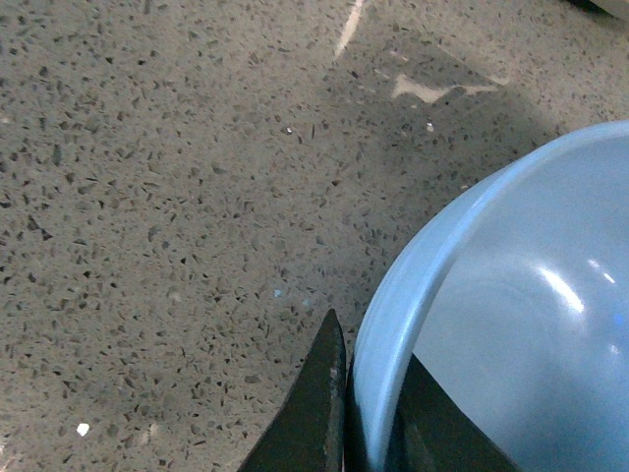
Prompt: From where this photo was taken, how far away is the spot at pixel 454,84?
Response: 14.4 centimeters

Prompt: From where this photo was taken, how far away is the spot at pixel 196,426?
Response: 11.2 centimeters

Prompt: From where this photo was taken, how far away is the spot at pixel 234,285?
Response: 11.6 centimeters

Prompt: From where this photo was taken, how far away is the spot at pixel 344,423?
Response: 6.3 centimeters

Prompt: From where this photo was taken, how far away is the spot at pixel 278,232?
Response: 12.1 centimeters

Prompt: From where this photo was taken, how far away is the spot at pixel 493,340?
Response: 12.7 centimeters

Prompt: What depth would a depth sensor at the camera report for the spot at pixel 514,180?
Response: 6.7 centimeters

